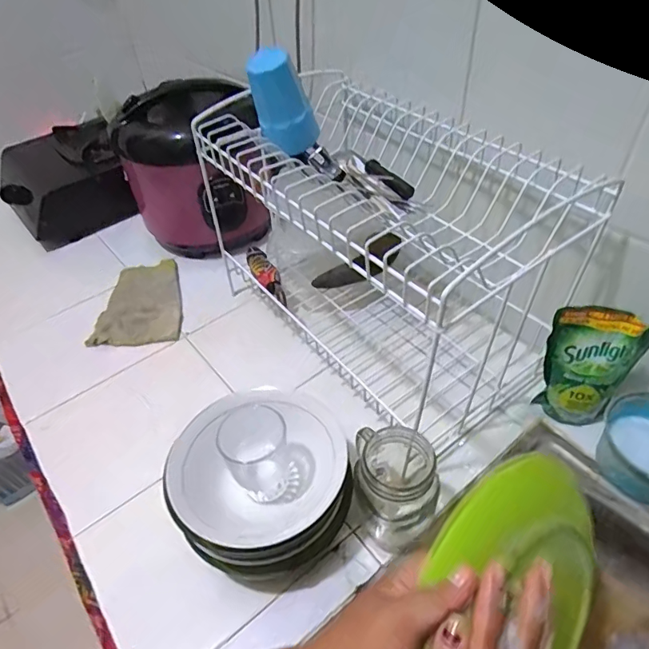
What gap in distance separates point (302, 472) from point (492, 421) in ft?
0.86

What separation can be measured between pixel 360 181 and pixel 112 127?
488mm

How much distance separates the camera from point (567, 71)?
502 millimetres

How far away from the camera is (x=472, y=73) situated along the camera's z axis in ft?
1.80

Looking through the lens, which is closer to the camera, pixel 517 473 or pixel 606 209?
pixel 517 473

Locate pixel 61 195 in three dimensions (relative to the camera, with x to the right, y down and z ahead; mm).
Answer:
(-482, -236, 878)

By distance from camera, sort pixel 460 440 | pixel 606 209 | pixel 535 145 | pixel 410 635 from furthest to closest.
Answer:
pixel 460 440 → pixel 535 145 → pixel 606 209 → pixel 410 635

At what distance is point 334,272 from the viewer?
27.77 inches

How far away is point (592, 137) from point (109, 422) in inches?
27.90

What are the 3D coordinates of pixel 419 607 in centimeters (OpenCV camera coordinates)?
(5.7, 17.1, 29.0)

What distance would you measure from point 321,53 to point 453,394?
0.54 metres

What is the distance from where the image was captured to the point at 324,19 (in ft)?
2.27

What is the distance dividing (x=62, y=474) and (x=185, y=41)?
3.807 feet

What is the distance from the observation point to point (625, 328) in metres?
0.49

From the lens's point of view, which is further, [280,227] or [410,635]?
[280,227]

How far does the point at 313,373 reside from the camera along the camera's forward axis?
68.3 cm

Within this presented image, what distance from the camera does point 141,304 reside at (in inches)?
31.48

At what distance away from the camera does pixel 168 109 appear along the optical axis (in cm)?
81.5

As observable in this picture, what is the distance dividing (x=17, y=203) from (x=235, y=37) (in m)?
0.78

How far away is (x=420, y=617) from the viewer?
0.29 metres

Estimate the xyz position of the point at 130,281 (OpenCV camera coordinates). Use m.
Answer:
(-0.338, -0.074, 0.836)

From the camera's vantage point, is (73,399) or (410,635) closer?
(410,635)

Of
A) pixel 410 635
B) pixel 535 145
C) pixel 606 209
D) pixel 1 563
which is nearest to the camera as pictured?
pixel 410 635
